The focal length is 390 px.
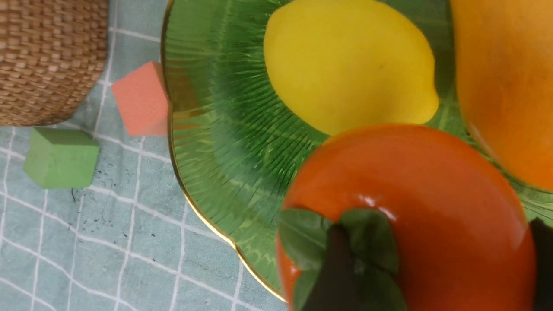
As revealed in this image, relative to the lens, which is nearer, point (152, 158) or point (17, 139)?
point (152, 158)

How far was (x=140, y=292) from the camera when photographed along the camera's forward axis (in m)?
0.299

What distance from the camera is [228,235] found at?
22.7 cm

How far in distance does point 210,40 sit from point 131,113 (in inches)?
2.66

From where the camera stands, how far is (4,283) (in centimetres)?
36.0

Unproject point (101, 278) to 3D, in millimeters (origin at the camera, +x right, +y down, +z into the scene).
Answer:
(-145, 92, 313)

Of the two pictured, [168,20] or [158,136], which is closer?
[168,20]

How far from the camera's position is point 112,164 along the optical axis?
0.992ft

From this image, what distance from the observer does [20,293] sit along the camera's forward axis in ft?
1.155

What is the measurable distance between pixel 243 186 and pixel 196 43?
9.0 cm

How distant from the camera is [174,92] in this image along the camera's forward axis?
23.5 centimetres

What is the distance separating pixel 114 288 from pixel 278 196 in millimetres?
165

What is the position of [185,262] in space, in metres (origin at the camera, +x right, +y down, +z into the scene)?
(-0.071, 0.072, 0.283)

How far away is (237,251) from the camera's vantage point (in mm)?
222

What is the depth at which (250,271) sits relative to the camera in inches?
8.49

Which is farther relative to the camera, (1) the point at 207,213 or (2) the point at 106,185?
(2) the point at 106,185

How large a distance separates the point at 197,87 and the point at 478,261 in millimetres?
191

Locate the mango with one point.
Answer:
(505, 87)
